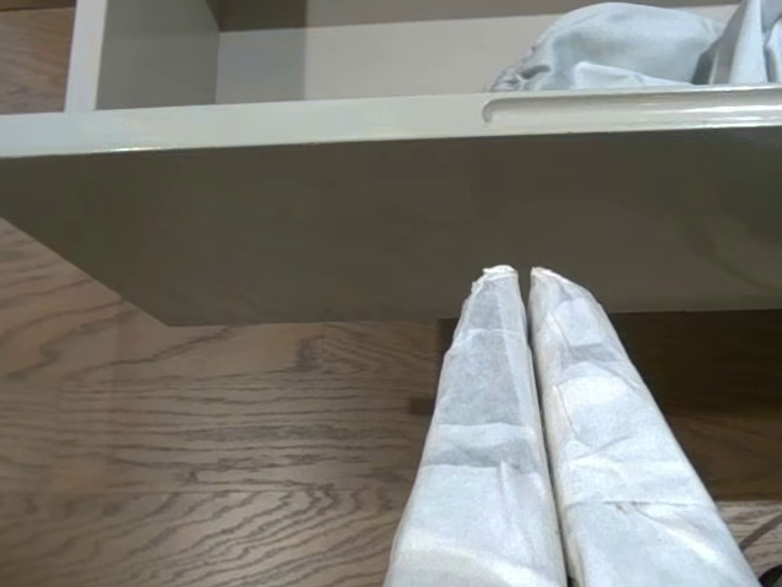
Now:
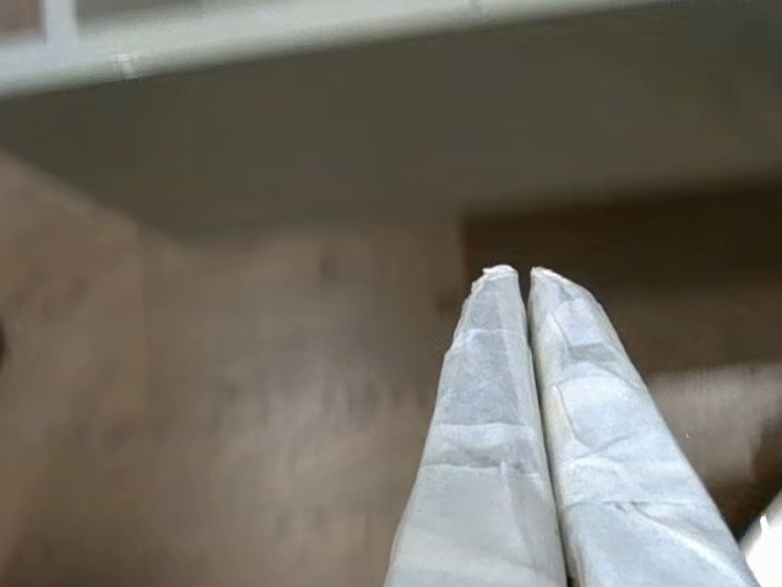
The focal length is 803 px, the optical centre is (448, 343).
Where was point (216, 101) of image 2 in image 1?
[223, 183]
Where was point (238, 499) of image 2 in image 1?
[183, 586]
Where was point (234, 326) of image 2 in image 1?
[201, 407]
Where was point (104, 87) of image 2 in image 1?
[117, 159]
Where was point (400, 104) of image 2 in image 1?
[400, 204]
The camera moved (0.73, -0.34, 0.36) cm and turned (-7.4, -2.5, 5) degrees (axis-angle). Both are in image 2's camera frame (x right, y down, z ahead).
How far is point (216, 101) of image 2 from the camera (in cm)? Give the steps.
Same point in image 1: (223, 183)
Lens distortion: small
Corrected for the turn = (223, 183) rotated by (7.4, 2.5, -5) degrees = (236, 94)
Shift in x = 236 - 216 = 20 px
Pixels from centre = 236 - 448 = -212 px
Depth = (focal length × move right - pixels from centre × move ahead) / shift = (803 × 0.73 - (-212) × 0.36) / 20 = (586.19 - (-76.32)) / 20 = 662.51 / 20 = 33.1 cm
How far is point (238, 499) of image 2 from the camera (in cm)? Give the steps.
Same point in image 1: (183, 586)
Lens distortion: small
Corrected for the turn = (183, 586) rotated by (7.4, 2.5, -5) degrees = (246, 494)
Shift in x = 246 - 238 = 8 px, too small to triangulate
Depth by eye ≈ 88.5 cm
